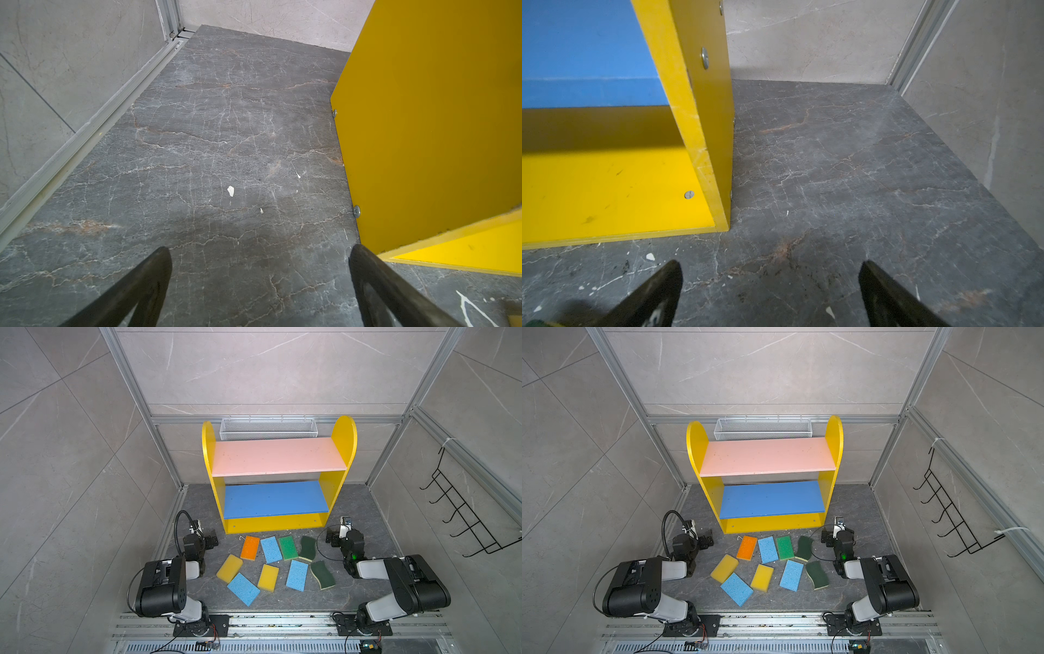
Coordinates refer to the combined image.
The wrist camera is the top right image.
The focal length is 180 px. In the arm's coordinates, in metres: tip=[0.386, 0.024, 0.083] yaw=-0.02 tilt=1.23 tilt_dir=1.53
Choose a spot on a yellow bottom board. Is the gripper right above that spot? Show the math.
Yellow bottom board: pixel (606, 183)
Spot straight below the gripper: (765, 299)
Error right in the picture ≈ -0.175 m
Error up in the picture ≈ 0.097 m
Picture right, in the arm's axes = (cos(yaw), sin(yaw)) = (cos(-0.02), sin(-0.02)) = (1.000, -0.020)
Picture up, in the arm's axes = (-sin(yaw), cos(yaw)) = (0.020, 1.000)
Move = error right × picture right + error up × picture up = -0.175 × (1.000, -0.020) + 0.097 × (0.020, 1.000) = (-0.173, 0.101) m
New position = tip + move = (0.386, 0.024) + (-0.173, 0.101) = (0.213, 0.125) m
Length of the move = √((-0.173)² + 0.101²) = 0.200 m
Lined up (within 0.02 m)? 0.200 ≥ 0.02, so no
